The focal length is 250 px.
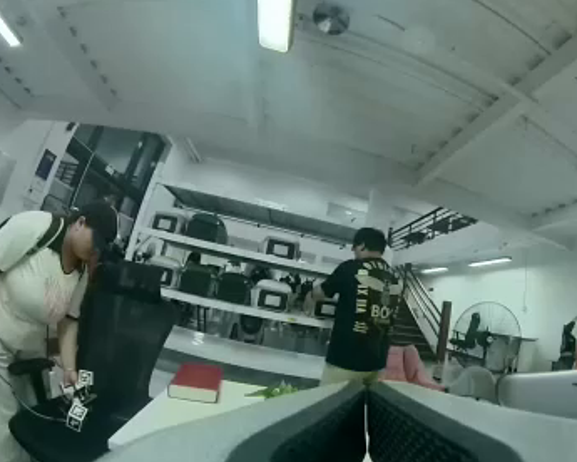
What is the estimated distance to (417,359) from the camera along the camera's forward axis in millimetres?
2085

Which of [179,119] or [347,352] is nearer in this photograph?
[347,352]

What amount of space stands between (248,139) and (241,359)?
225.9 cm

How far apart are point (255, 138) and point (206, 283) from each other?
168.5 centimetres

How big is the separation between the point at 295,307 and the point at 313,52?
2019 mm

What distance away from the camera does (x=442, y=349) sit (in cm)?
400.3

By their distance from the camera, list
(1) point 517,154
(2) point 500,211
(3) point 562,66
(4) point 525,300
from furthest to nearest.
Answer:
(4) point 525,300
(2) point 500,211
(1) point 517,154
(3) point 562,66

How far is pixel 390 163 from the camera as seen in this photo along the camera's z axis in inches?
112.55

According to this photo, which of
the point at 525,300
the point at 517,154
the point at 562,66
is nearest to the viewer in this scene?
the point at 562,66

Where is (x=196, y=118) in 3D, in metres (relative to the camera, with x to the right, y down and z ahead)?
(-1.099, -1.295, 2.926)

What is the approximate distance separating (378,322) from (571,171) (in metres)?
2.737

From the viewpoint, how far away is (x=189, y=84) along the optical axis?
8.013 ft

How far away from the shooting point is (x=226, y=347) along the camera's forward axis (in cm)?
213.2

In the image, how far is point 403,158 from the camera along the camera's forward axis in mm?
2727

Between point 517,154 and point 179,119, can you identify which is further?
point 179,119

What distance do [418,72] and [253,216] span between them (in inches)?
74.95

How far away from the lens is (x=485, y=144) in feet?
6.415

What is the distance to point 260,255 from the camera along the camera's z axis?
201.5 centimetres

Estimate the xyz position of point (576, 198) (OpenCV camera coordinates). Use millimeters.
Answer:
(3546, -566, 1888)

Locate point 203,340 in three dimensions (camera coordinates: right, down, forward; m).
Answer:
(-0.796, 0.945, 2.183)

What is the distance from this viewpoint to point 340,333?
1.428 meters

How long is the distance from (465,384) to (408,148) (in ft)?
8.197

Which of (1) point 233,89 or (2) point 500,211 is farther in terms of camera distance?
(2) point 500,211
